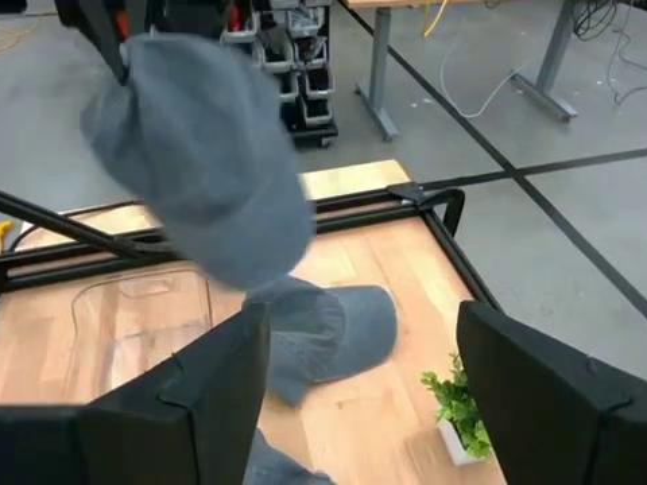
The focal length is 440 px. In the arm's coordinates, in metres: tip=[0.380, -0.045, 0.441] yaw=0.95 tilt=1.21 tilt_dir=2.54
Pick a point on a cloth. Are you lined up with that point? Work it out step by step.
Cloth: pixel (279, 464)
Going straight down, the gripper lands: below the image
Gap right in the image ≈ -0.068 m
Gap up in the image ≈ 0.125 m
Image right, in the arm's axes = (cos(yaw), sin(yaw)) = (cos(0.95), sin(0.95)) = (0.582, 0.813)
Image up, in the arm's axes = (-sin(yaw), cos(yaw)) = (-0.813, 0.582)
Move = gap right · image right + gap up · image up = -0.068 · (0.582, 0.813) + 0.125 · (-0.813, 0.582) = (-0.141, 0.017) m
Target = tip + move = (0.380, -0.045) + (-0.141, 0.017) = (0.239, -0.028) m
Length of the move = √((-0.141)² + 0.017²) = 0.142 m
Lined up (within 0.02 m)? 0.142 ≥ 0.02, so no
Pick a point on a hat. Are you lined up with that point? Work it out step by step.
Hat: pixel (186, 135)
Going straight down, the gripper lands: below the image
Gap right in the image ≈ -0.113 m
Gap up in the image ≈ 0.227 m
Image right, in the arm's axes = (cos(yaw), sin(yaw)) = (cos(0.95), sin(0.95)) = (0.582, 0.813)
Image up, in the arm's axes = (-sin(yaw), cos(yaw)) = (-0.813, 0.582)
Move = gap right · image right + gap up · image up = -0.113 · (0.582, 0.813) + 0.227 · (-0.813, 0.582) = (-0.250, 0.040) m
Target = tip + move = (0.380, -0.045) + (-0.250, 0.040) = (0.130, -0.005) m
Length of the move = √((-0.250)² + 0.040²) = 0.253 m
Lined up (within 0.02 m)? 0.253 ≥ 0.02, so no
